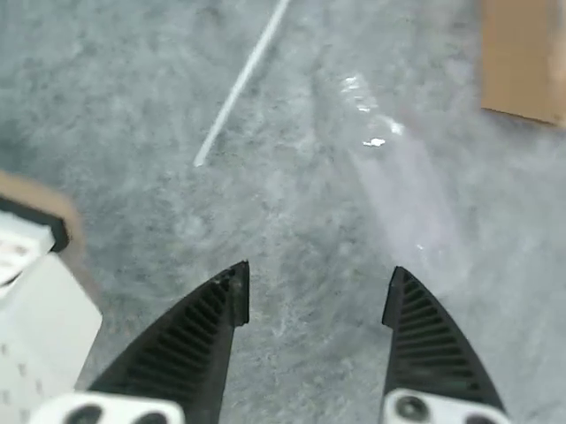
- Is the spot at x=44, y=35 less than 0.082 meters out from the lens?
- No
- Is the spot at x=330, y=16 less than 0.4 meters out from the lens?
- Yes
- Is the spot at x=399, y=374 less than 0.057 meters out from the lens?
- No
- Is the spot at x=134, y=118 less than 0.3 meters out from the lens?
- Yes
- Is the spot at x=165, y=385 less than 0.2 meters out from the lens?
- Yes
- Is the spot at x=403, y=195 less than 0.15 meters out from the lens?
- No
